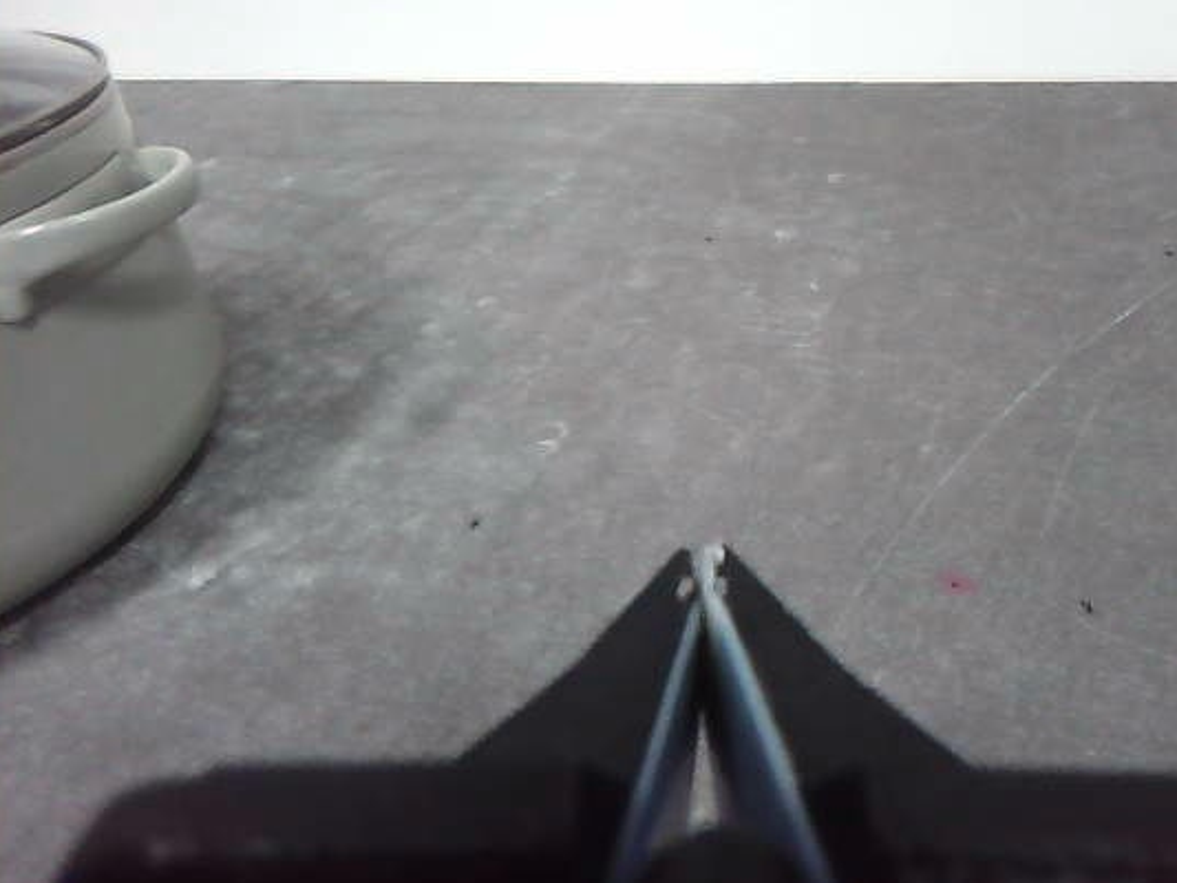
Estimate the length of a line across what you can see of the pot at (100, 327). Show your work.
True size: about 16.5 cm
Edge pixels: (100, 54), (100, 544)
Size in the image = 544 - 54 = 490 px
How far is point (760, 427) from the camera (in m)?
0.37
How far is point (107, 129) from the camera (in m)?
0.31
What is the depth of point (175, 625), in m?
0.30
